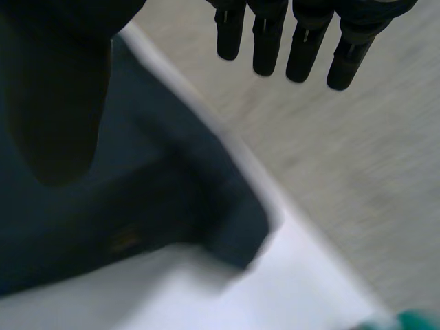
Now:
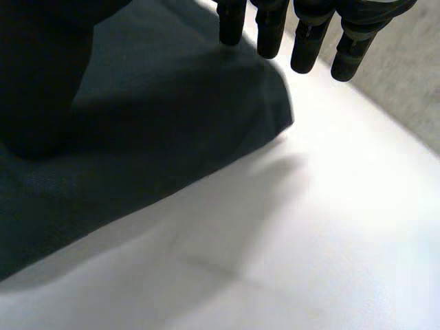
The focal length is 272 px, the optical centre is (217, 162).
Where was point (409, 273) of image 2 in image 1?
[238, 303]
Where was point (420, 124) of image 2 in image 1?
[275, 182]
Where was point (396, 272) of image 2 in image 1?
[229, 304]
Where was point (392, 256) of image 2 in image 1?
[229, 293]
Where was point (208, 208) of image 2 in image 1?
[110, 274]
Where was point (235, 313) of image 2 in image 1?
out of view
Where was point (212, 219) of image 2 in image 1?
[112, 282]
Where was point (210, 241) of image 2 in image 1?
[110, 298]
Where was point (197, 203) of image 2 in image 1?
[102, 271]
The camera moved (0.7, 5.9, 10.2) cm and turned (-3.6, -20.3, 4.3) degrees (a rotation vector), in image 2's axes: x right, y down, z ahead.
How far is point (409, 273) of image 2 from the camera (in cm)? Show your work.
In image 1: (238, 303)
Lens distortion: small
With the camera's turn undone = (238, 303) rotated by (3.6, 20.3, -4.3) degrees = (351, 289)
Shift in x = 351 − 409 = -58 px
Pixels from centre = 351 − 217 = 134 px
Depth = (focal length × move right − pixels from centre × move ahead) / shift = (272 × 0.7 − 134 × 10.2) / (-58) = (190.4 − 1366.8) / (-58) = -1176.4 / (-58) = 20.3 cm
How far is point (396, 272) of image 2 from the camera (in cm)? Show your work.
In image 1: (229, 304)
Lens distortion: small
With the camera's turn undone = (229, 304) rotated by (3.6, 20.3, -4.3) degrees = (340, 289)
Shift in x = 340 − 396 = -56 px
Pixels from centre = 340 − 217 = 123 px
Depth = (focal length × move right − pixels from centre × move ahead) / shift = (272 × 0.7 − 123 × 10.2) / (-56) = (190.4 − 1254.6) / (-56) = -1064.2 / (-56) = 19.0 cm
